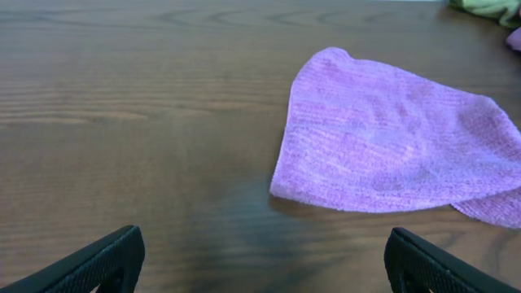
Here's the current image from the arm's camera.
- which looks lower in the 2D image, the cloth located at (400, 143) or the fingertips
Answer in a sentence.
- In the 2D image, the fingertips appear lower than the cloth located at (400, 143).
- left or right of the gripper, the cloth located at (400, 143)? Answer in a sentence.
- For alignment with the cloth located at (400, 143), the direction of travel is right.
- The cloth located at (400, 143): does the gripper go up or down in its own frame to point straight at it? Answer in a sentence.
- To aim directly at the cloth located at (400, 143), the end effector must shift, in its own frame, down.
